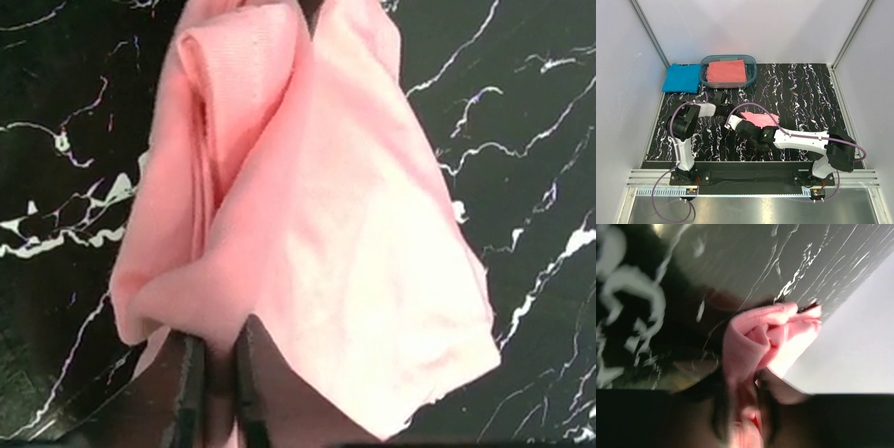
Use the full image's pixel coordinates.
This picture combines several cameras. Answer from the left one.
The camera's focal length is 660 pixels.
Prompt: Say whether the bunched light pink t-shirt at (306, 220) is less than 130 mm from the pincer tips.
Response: Yes.

